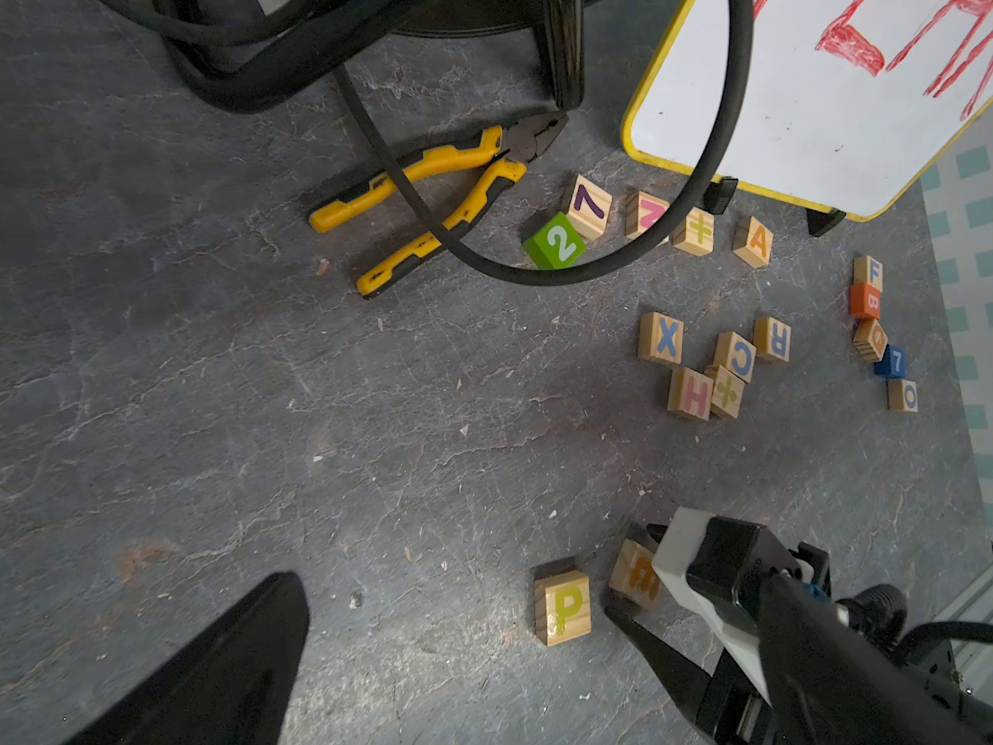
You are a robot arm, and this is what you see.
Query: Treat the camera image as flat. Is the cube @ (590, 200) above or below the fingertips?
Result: The cube @ (590, 200) appears above the fingertips in the camera image.
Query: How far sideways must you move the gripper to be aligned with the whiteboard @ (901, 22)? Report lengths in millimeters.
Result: Looks like 252 millimeters to the right.
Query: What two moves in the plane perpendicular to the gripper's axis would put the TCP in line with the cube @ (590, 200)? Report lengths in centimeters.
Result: Move the gripper 4.1 centimeters to the right and 2.4 centimeters up.
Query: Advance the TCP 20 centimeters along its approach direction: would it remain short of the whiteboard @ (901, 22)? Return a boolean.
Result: true
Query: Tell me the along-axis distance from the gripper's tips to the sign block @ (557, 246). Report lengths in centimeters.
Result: It's 22.3 centimeters.
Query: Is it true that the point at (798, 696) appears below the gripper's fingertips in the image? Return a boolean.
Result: True.
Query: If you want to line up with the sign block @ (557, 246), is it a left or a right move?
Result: Looks like right.
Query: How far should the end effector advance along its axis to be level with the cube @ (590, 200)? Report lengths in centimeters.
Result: That'd be 25.5 centimeters.
